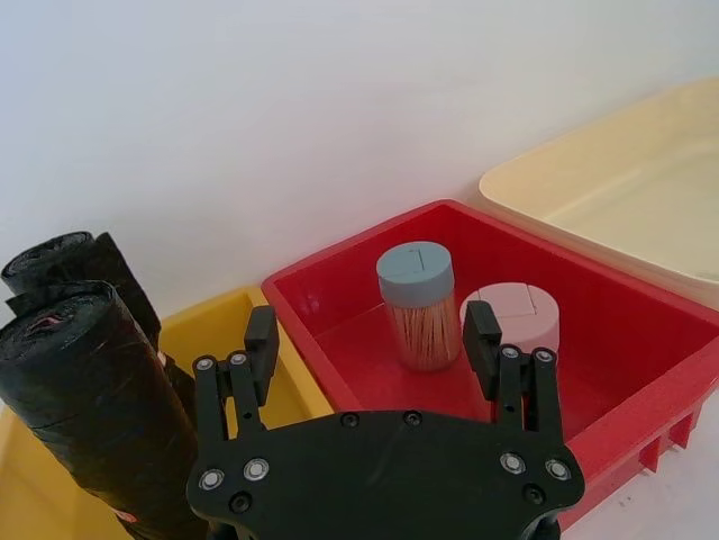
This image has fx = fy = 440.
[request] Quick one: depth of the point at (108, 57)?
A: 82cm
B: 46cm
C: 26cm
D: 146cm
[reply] C
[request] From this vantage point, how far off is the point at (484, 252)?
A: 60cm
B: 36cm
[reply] B
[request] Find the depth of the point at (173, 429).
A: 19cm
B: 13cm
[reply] A
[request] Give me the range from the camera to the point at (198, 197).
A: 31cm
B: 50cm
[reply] A
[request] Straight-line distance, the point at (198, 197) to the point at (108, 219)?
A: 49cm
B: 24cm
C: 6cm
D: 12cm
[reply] C
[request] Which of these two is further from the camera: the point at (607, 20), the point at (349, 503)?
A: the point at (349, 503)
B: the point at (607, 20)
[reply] B
